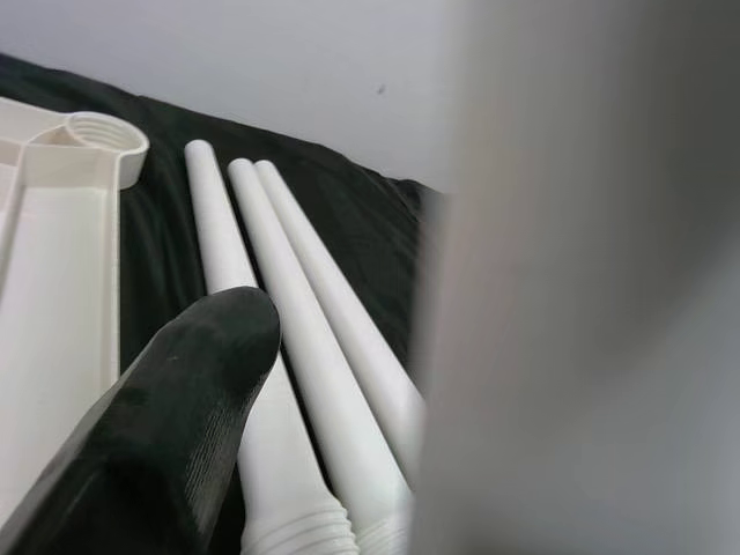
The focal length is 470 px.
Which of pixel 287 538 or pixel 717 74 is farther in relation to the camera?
pixel 287 538

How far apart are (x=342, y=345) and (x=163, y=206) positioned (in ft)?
0.55

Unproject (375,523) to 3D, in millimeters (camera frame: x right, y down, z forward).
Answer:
(-1, 102, 193)

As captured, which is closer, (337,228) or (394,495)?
(394,495)

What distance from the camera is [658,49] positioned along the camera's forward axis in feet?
0.41

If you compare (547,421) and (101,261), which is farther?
(101,261)

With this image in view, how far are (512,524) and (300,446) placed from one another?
0.17m

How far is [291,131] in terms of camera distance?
0.53 meters

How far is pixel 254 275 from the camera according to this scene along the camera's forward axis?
0.34 m

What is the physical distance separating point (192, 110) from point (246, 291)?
1.375 feet

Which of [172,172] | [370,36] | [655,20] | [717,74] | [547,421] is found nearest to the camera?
[547,421]

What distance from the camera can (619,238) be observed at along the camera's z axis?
4.08 inches

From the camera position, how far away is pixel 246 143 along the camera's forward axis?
0.49m

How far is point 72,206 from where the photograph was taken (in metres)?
0.27

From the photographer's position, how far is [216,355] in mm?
76

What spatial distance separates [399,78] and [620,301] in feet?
1.78

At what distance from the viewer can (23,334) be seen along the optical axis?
203 mm

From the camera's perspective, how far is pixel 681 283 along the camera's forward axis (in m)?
0.08

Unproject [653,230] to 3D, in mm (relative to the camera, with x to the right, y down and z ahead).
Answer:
(59, -10, 99)

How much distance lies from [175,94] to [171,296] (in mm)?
259

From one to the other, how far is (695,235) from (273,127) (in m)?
0.49

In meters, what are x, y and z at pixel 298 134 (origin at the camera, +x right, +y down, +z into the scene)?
(-0.090, -0.163, 0.538)

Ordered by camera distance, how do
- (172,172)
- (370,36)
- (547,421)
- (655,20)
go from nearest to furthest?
1. (547,421)
2. (655,20)
3. (172,172)
4. (370,36)
